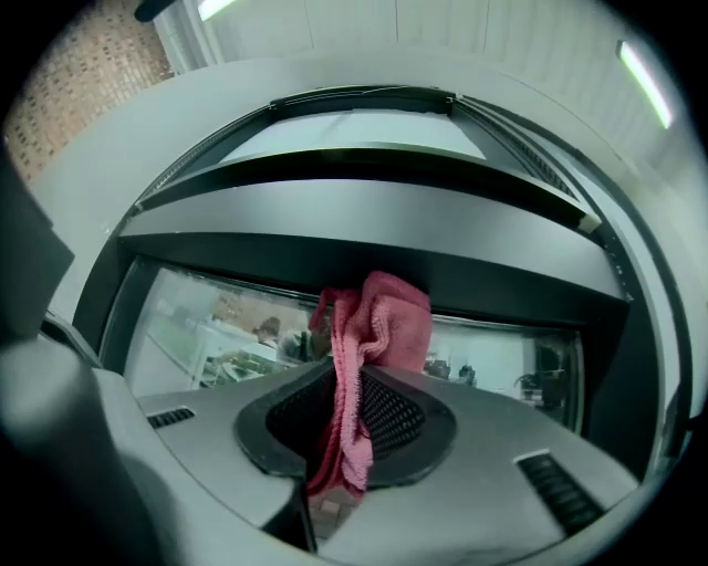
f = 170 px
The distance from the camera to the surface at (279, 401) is 5.5 centimetres.
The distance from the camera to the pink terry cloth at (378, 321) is 10.0 centimetres.
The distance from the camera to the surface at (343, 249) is 8.1 centimetres.
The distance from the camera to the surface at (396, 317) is 10.4 centimetres.
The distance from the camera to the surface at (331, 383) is 9.3 centimetres.
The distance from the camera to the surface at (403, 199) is 8.1 centimetres.
